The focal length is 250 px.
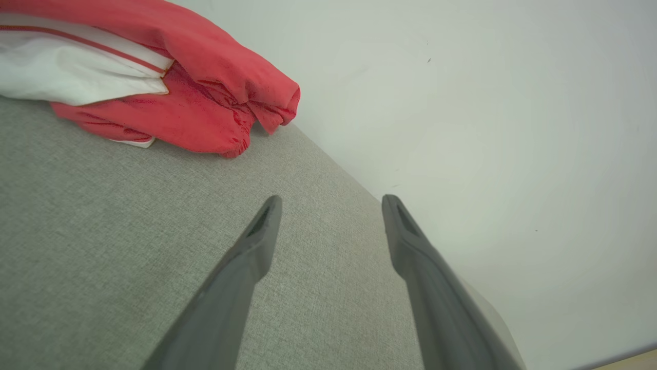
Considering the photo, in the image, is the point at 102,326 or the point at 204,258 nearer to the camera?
the point at 102,326

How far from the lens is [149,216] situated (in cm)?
17.4

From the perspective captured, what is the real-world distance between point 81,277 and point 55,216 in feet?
0.13

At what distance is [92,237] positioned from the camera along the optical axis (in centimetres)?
14.5

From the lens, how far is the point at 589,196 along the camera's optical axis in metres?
0.62

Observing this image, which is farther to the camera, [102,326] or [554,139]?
[554,139]

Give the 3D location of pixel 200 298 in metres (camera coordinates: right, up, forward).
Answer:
(-0.033, -0.026, 0.062)

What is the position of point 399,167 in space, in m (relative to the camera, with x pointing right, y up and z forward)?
(0.179, 0.071, 0.638)

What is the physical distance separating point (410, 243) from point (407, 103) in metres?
0.55

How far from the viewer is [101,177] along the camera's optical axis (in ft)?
0.55

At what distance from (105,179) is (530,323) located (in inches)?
49.15

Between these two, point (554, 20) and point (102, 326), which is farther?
point (554, 20)

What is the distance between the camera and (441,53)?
1.660 ft

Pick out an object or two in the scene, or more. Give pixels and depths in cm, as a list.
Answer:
- pale wall (487, 129): 57.0 cm

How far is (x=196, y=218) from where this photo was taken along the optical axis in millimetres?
196

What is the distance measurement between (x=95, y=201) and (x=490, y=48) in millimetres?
660

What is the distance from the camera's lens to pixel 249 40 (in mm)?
526

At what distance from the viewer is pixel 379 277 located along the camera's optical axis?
1.033ft
